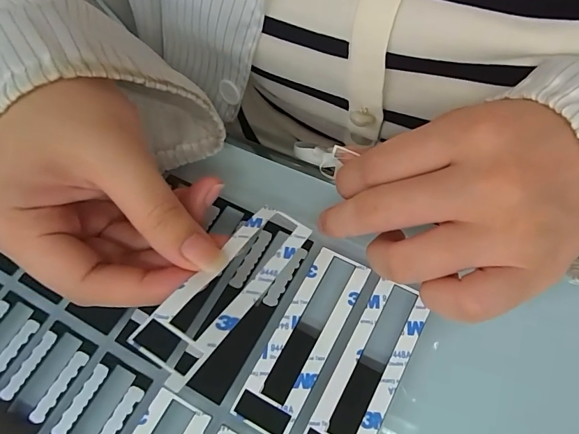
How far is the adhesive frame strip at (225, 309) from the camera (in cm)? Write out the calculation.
Endpoints: (306, 226), (165, 387)
Physical size ≈ 8.9 cm
Size in pixels = √((306 − 165)² + (387 − 226)²) = 214 px
Focal length ≈ 400 px
Distance = focal length × physical size ÷ size in pixels = 400 × 8.9 ÷ 214 = 16.6 cm
